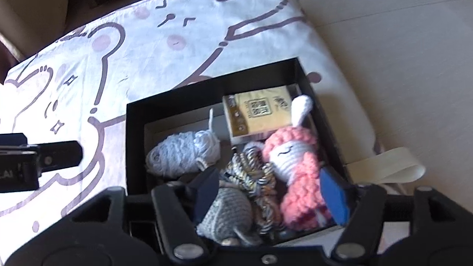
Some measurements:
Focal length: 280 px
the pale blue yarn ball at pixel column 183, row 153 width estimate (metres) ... 0.043
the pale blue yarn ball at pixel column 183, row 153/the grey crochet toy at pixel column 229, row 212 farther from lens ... pale blue yarn ball
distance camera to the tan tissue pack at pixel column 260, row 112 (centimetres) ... 29.5
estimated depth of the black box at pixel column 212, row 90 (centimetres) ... 29.8
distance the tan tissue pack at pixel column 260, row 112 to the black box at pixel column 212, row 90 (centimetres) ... 5.8
